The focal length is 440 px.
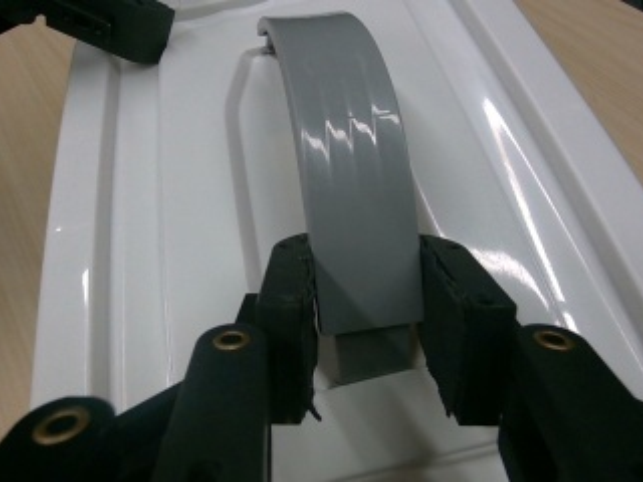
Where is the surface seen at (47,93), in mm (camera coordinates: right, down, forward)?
(-231, -124, 367)

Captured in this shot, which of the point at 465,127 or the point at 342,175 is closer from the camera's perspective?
the point at 342,175

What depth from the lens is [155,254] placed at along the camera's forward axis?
13.2 cm

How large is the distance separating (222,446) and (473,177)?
120 mm

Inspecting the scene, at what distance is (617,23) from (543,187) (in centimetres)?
29.0

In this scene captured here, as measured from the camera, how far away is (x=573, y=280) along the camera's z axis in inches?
4.94

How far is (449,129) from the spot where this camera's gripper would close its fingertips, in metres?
0.07

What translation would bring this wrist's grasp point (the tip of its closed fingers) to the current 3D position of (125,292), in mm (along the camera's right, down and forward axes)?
(-67, 8, 15)

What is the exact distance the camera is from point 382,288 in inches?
3.60

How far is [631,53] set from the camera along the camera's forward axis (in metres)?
0.31

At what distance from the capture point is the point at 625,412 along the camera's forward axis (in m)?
0.05

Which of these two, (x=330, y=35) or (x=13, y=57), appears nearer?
(x=330, y=35)

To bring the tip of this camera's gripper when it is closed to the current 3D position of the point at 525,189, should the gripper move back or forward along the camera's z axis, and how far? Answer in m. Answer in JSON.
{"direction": "forward", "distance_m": 0.026}

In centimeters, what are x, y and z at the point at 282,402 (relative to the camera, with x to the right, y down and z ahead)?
(-0.7, 2.7, 7.3)

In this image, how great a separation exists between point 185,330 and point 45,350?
0.120 feet

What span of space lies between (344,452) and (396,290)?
0.04 meters

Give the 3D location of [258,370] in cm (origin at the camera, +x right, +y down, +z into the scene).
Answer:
(-0.9, 1.8, 6.0)

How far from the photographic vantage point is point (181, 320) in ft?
0.40

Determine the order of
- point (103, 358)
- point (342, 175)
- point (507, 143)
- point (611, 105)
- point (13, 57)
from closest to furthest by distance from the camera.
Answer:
point (342, 175), point (103, 358), point (507, 143), point (611, 105), point (13, 57)

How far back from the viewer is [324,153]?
90mm

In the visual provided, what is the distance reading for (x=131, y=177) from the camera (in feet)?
0.51

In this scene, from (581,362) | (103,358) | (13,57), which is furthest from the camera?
(13,57)

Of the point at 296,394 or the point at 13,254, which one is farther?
the point at 13,254

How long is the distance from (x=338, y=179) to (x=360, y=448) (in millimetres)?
61

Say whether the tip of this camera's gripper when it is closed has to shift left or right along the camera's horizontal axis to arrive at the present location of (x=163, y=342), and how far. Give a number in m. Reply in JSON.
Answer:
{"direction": "left", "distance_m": 0.054}

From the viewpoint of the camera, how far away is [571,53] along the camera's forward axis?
0.32 metres

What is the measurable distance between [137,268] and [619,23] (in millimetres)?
388
